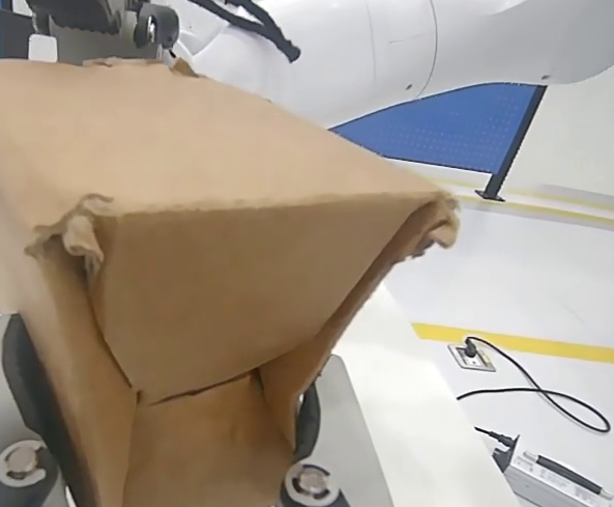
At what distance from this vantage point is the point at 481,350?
178.5cm

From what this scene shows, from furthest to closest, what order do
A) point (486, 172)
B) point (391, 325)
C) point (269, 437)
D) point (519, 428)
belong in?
point (486, 172)
point (519, 428)
point (391, 325)
point (269, 437)

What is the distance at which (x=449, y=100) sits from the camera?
3158 mm

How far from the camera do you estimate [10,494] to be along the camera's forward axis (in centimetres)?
6.6

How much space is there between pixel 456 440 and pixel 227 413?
363 millimetres

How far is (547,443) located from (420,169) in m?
2.18

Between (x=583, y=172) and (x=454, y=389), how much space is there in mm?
2380

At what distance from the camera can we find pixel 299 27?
309 mm

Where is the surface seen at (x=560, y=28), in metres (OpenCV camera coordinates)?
(0.146, -0.129, 0.358)

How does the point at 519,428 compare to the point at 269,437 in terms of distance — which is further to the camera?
the point at 519,428

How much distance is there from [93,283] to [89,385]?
0.065 feet

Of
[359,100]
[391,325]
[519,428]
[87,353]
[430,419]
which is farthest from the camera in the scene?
[519,428]

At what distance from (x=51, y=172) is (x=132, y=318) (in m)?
0.03

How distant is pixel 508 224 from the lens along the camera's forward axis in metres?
3.03

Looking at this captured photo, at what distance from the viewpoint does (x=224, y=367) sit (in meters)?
0.09

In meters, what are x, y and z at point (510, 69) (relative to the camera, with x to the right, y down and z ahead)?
(0.124, -0.112, 0.373)

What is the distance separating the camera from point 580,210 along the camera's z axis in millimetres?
3483

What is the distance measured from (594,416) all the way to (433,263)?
92.5 cm

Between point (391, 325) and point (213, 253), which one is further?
point (391, 325)

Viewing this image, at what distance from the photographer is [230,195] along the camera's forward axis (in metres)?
0.07

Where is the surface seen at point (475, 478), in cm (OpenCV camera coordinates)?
(12.8, 16.7, 38.2)

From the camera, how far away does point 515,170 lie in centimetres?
343.2

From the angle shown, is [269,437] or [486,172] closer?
[269,437]
